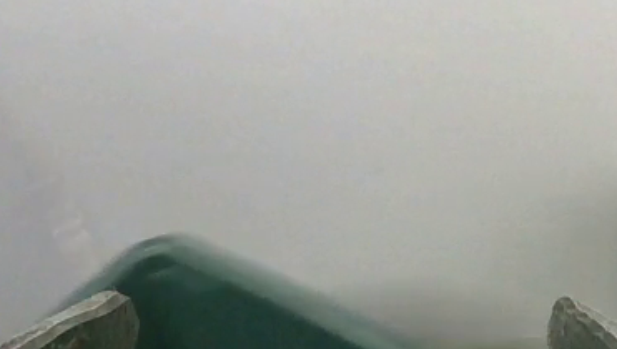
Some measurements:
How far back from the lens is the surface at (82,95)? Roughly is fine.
~0.59 meters

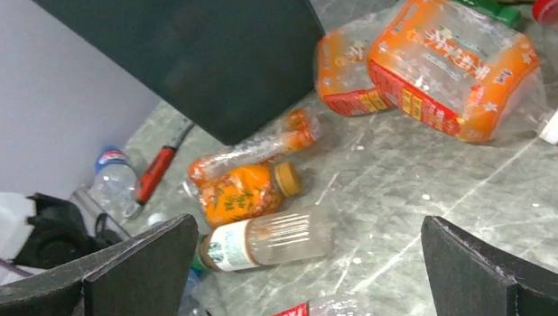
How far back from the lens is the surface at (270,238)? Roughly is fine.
~0.40 meters

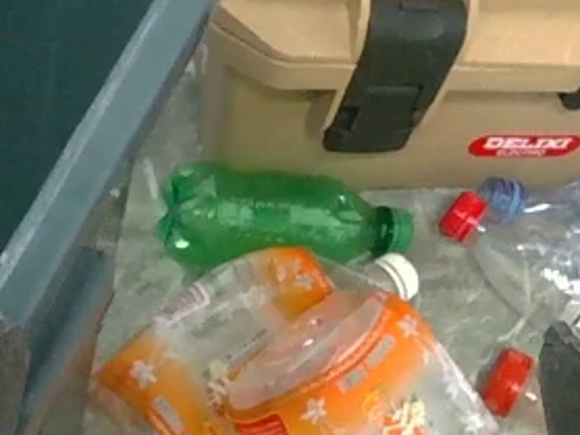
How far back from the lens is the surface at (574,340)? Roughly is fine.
~0.13 meters

